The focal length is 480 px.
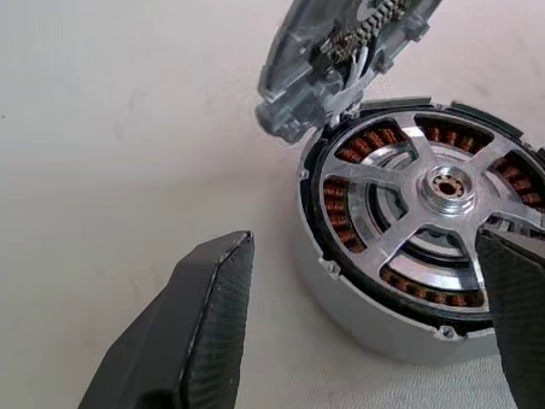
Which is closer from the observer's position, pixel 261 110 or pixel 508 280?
pixel 508 280

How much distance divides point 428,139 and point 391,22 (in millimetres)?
49

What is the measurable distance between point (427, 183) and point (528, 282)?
7.4 centimetres

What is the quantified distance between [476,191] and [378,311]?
0.175 ft

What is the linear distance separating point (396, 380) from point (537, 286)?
0.09 m

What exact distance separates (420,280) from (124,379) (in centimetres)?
9.4

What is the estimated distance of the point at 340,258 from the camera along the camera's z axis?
0.14 meters

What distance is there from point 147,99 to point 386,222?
137mm

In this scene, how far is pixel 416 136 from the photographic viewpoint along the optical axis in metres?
0.16

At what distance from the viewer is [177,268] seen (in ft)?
0.26

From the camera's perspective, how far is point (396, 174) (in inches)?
6.06

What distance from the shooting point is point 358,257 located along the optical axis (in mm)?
136

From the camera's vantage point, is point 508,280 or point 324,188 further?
point 324,188

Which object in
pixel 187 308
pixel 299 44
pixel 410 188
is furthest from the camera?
pixel 410 188

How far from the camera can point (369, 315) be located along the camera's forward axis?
137 millimetres

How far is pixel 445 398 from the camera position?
152 millimetres

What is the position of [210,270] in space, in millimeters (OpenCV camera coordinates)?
(-10, 11, 78)

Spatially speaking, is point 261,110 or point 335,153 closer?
point 261,110

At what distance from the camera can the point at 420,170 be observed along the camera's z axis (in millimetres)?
154

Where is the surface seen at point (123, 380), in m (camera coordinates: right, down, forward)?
(-0.019, 0.023, 0.062)

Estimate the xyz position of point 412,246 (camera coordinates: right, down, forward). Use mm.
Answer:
(43, 13, 139)

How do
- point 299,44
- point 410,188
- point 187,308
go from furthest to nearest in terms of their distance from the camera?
point 410,188 > point 299,44 > point 187,308

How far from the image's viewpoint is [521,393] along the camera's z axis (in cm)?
7.8
